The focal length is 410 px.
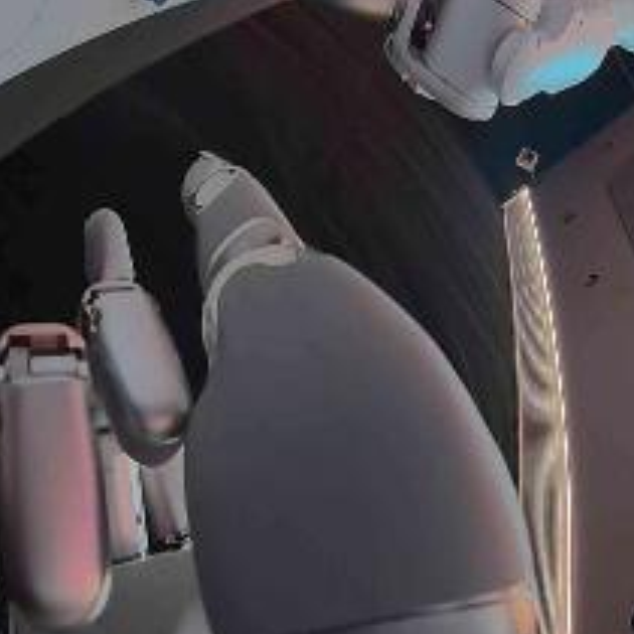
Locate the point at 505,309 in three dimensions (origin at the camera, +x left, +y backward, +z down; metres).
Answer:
(-1.085, -2.264, -0.031)

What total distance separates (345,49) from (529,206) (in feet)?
5.480

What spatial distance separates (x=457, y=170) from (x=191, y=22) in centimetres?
229.5

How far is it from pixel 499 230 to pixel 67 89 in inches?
110.13

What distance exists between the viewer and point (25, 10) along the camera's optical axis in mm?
164

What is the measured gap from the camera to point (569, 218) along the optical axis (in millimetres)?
2369

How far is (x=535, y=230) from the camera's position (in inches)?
102.23

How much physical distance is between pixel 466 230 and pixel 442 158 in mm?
380

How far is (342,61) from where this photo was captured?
5.925 ft

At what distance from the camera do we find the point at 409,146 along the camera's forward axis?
78.71 inches

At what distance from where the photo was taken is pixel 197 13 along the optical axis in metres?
0.414

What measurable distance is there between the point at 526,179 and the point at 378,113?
1.540 meters

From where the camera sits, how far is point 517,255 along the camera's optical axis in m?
2.549

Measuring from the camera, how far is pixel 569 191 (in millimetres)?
2486

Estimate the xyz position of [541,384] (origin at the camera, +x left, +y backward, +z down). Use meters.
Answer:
(-1.132, -1.923, 0.265)

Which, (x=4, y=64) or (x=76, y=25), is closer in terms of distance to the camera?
(x=4, y=64)

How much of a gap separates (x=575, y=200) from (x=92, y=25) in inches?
112.65

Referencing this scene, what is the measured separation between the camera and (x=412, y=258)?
161.5cm

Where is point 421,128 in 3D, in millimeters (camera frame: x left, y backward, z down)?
(-617, -2234, -841)
